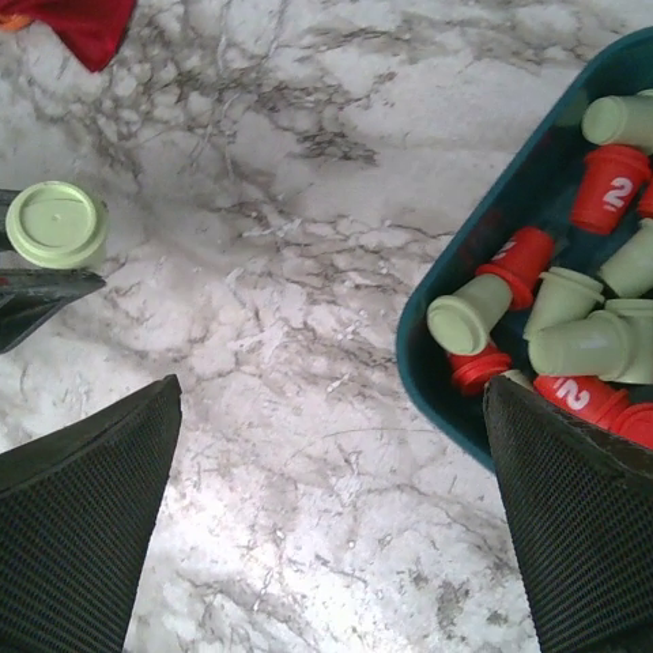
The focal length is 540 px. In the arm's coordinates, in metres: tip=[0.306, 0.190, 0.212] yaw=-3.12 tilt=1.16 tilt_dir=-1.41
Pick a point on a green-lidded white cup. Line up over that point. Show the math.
Green-lidded white cup: pixel (55, 223)
Spot straight below the gripper: (429, 436)
Offset right in the image ~ -0.111 m
Offset up in the image ~ 0.071 m
Image right, in the arm's axes = (cos(yaw), sin(yaw)) = (cos(-3.12), sin(-3.12)) = (-1.000, -0.022)
Image up, in the arm's axes = (-sin(yaw), cos(yaw)) = (0.022, -1.000)
Move = offset right * image right + offset up * image up = -0.111 * (-1.000, -0.022) + 0.071 * (0.022, -1.000) = (0.113, -0.069) m
Goal = tip + move = (0.306, 0.190) + (0.113, -0.069) = (0.419, 0.121) m
Distance to move = sqrt(0.113**2 + (-0.069)**2) = 0.132 m
Lined up to begin with (within 0.02 m)? 0.132 >= 0.02, so no
